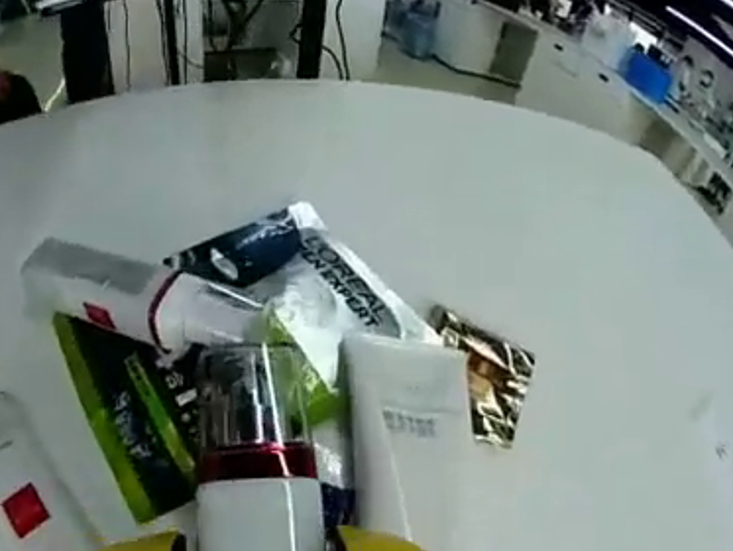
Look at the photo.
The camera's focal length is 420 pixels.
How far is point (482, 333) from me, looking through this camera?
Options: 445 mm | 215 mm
215 mm
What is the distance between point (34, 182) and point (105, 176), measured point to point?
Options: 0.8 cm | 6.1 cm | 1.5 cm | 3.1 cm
6.1 cm
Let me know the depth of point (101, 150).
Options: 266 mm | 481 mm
266 mm
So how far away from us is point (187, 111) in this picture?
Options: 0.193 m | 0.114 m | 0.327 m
0.327 m
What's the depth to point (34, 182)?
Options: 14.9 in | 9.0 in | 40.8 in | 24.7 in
9.0 in
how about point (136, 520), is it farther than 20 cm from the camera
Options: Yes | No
No
